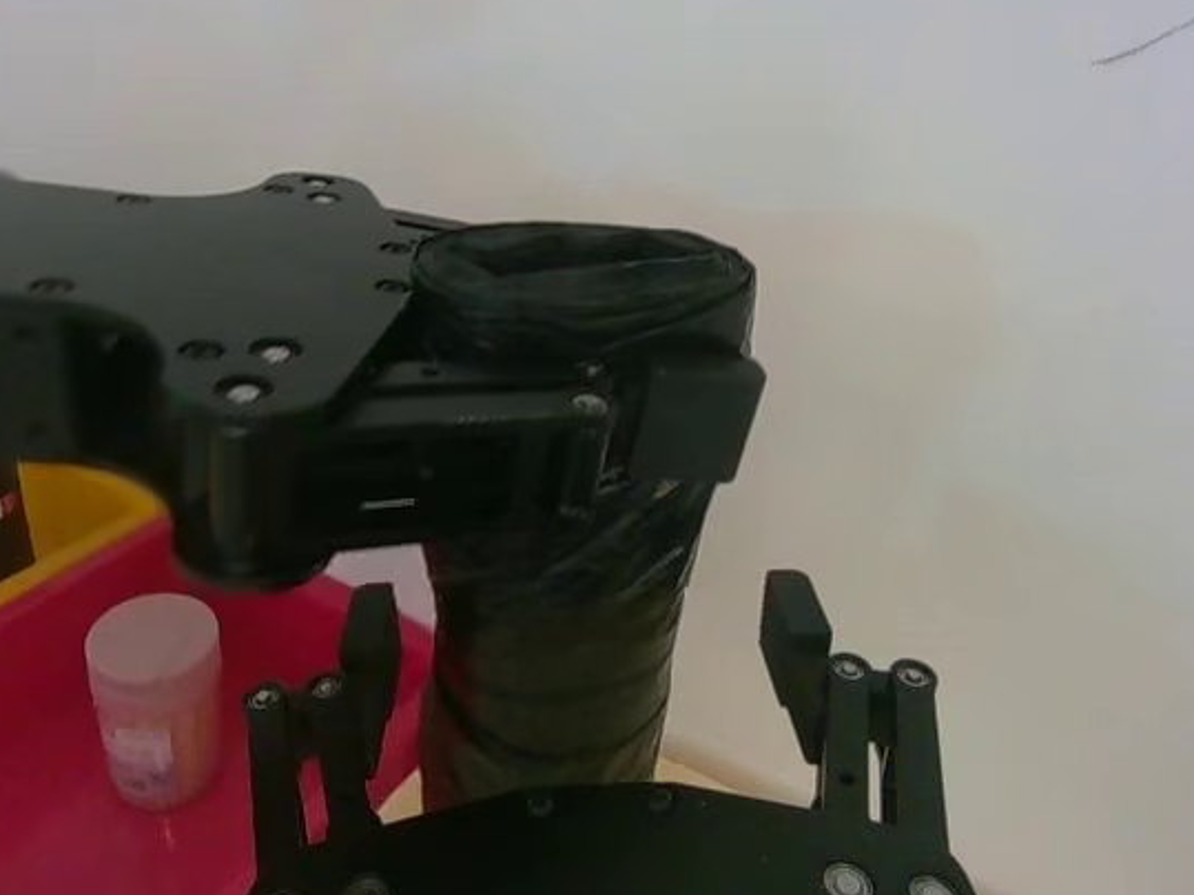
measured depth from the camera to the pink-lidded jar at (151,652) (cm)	34
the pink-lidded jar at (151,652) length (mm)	88
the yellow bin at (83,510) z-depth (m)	0.46
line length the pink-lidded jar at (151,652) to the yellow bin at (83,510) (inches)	6
